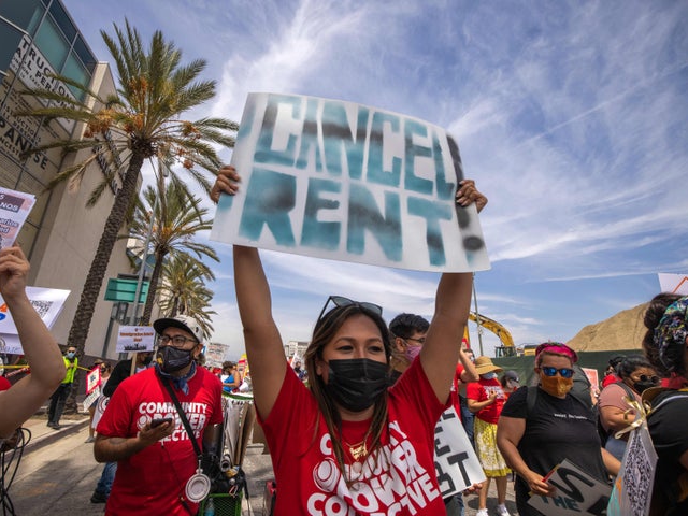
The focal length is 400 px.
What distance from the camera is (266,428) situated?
1.50m

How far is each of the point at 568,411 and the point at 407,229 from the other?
88.8 inches

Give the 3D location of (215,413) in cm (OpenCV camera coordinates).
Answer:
(-96, 117, 306)

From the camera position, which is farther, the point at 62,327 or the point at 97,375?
the point at 62,327

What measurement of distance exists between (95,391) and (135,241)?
21893mm

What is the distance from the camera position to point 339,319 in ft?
5.59

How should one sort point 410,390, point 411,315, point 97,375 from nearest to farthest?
point 410,390
point 411,315
point 97,375

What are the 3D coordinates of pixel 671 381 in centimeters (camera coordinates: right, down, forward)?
(141, 53, 173)

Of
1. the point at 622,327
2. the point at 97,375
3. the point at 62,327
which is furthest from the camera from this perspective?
the point at 622,327

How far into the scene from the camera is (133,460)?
2554 mm

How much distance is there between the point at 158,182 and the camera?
45.6ft

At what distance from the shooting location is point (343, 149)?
1.90 metres

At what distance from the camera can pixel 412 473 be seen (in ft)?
4.82

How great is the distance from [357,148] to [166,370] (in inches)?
84.5

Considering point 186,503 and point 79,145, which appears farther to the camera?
point 79,145

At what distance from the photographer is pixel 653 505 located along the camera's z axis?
143 centimetres

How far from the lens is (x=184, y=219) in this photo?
1999cm

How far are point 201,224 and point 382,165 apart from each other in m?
19.1

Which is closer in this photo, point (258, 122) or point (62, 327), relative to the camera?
point (258, 122)

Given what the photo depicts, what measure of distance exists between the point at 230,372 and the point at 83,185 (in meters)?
11.5

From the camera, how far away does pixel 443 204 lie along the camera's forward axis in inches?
75.4

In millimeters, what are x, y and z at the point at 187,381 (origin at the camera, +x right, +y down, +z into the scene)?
(-1162, 915, 3034)

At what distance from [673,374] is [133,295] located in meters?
18.3
